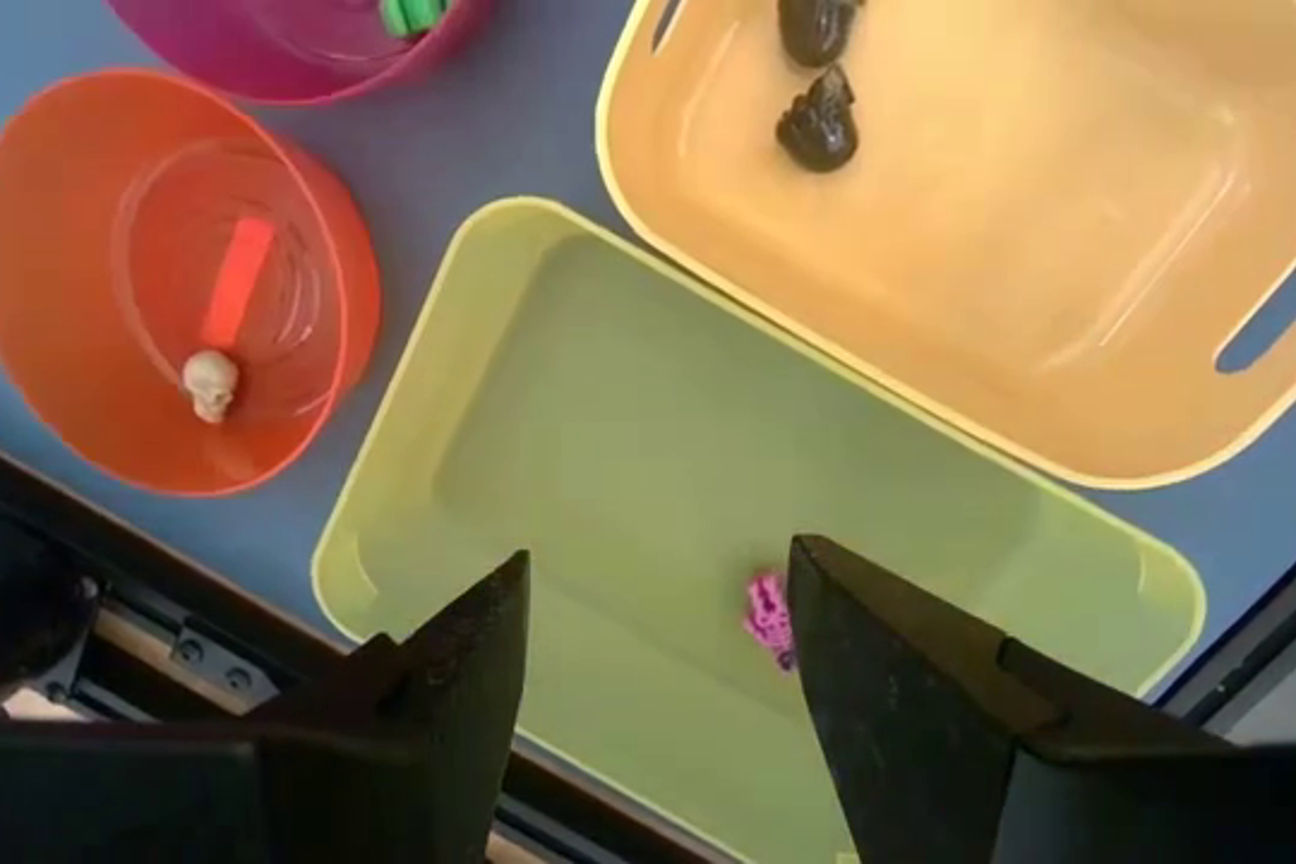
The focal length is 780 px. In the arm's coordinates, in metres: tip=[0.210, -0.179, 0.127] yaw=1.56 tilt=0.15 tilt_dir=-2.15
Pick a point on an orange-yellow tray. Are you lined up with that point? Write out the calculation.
Orange-yellow tray: pixel (1042, 241)
Where the gripper would land: (660, 384)
Error right in the picture ≈ 0.103 m
Error up in the picture ≈ 0.043 m
Picture right, in the arm's axes = (cos(yaw), sin(yaw)) = (cos(1.56), sin(1.56)) = (0.011, 1.000)
Picture up, in the arm's axes = (-sin(yaw), cos(yaw)) = (-1.000, 0.011)
Move = error right * picture right + error up * picture up = 0.103 * (0.011, 1.000) + 0.043 * (-1.000, 0.011) = (-0.042, 0.103) m
Goal = tip + move = (0.210, -0.179) + (-0.042, 0.103) = (0.168, -0.076) m
Length of the move = sqrt((-0.042)^2 + 0.103^2) = 0.111 m
Lined up (within 0.02 m)? 0.111 >= 0.02, so no
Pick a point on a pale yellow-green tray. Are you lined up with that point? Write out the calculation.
Pale yellow-green tray: pixel (586, 361)
Where the gripper would land: (660, 384)
Error right in the picture ≈ -0.023 m
Error up in the picture ≈ 0.007 m
Picture right, in the arm's axes = (cos(yaw), sin(yaw)) = (cos(1.56), sin(1.56)) = (0.011, 1.000)
Picture up, in the arm's axes = (-sin(yaw), cos(yaw)) = (-1.000, 0.011)
Move = error right * picture right + error up * picture up = -0.023 * (0.011, 1.000) + 0.007 * (-1.000, 0.011) = (-0.007, -0.023) m
Goal = tip + move = (0.210, -0.179) + (-0.007, -0.023) = (0.203, -0.202) m
Length of the move = sqrt((-0.007)^2 + (-0.023)^2) = 0.024 m
Lined up (within 0.02 m)? 0.024 >= 0.02, so no
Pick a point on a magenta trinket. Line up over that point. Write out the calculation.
Magenta trinket: pixel (769, 618)
Where the gripper would land: (660, 384)
Error right in the picture ≈ 0.037 m
Error up in the picture ≈ -0.074 m
Picture right, in the arm's axes = (cos(yaw), sin(yaw)) = (cos(1.56), sin(1.56)) = (0.011, 1.000)
Picture up, in the arm's axes = (-sin(yaw), cos(yaw)) = (-1.000, 0.011)
Move = error right * picture right + error up * picture up = 0.037 * (0.011, 1.000) + (-0.074) * (-1.000, 0.011) = (0.074, 0.036) m
Goal = tip + move = (0.210, -0.179) + (0.074, 0.036) = (0.284, -0.143) m
Length of the move = sqrt(0.074^2 + 0.036^2) = 0.082 m
Already lined up (within 0.02 m)? 0.082 >= 0.02, so no
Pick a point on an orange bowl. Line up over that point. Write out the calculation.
Orange bowl: pixel (176, 274)
Where the gripper would land: (660, 384)
Error right in the picture ≈ -0.163 m
Error up in the picture ≈ 0.033 m
Picture right, in the arm's axes = (cos(yaw), sin(yaw)) = (cos(1.56), sin(1.56)) = (0.011, 1.000)
Picture up, in the arm's axes = (-sin(yaw), cos(yaw)) = (-1.000, 0.011)
Move = error right * picture right + error up * picture up = -0.163 * (0.011, 1.000) + 0.033 * (-1.000, 0.011) = (-0.035, -0.163) m
Goal = tip + move = (0.210, -0.179) + (-0.035, -0.163) = (0.175, -0.342) m
Length of the move = sqrt((-0.035)^2 + (-0.163)^2) = 0.167 m
Already lined up (within 0.02 m)? 0.167 >= 0.02, so no
